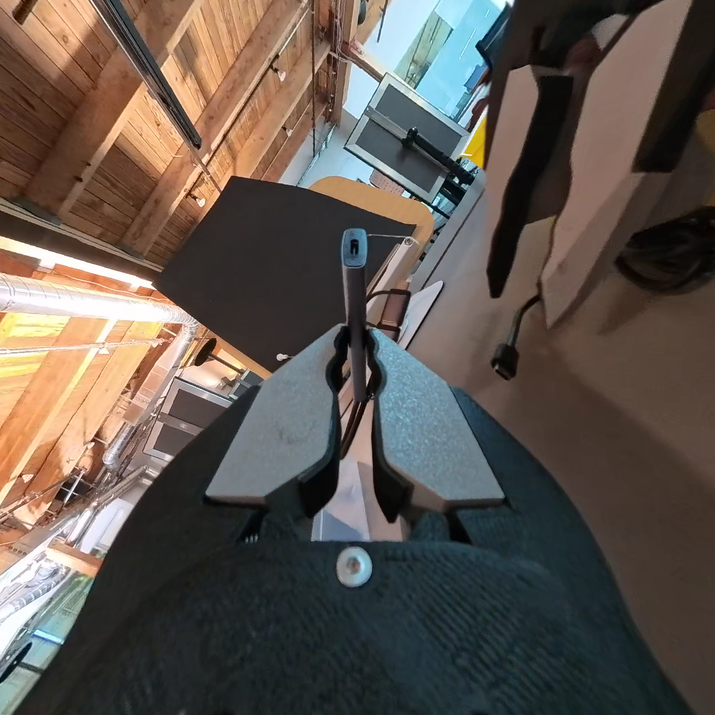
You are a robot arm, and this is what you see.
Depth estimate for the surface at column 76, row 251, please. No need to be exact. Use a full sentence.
The z-distance from the camera to the surface at column 76, row 251 is 2.0 meters.
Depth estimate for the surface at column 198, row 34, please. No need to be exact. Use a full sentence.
The z-distance from the camera to the surface at column 198, row 34 is 3.0 meters.
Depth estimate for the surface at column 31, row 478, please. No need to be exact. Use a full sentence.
The z-distance from the camera to the surface at column 31, row 478 is 4.6 meters.
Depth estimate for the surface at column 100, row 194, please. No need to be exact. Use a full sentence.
The z-distance from the camera to the surface at column 100, row 194 is 3.1 meters.
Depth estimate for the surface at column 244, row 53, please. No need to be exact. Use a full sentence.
The z-distance from the camera to the surface at column 244, row 53 is 3.7 meters.
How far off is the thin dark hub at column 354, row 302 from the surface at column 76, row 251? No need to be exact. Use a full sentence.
A straight line from the surface at column 76, row 251 to the thin dark hub at column 354, row 302 would be 2.7 meters long.
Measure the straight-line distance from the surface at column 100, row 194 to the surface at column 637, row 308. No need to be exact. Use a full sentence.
The distance of the surface at column 100, row 194 from the surface at column 637, row 308 is about 4.4 meters.
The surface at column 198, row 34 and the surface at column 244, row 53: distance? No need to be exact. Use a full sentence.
The distance separating the surface at column 198, row 34 and the surface at column 244, row 53 is roughly 0.8 meters.
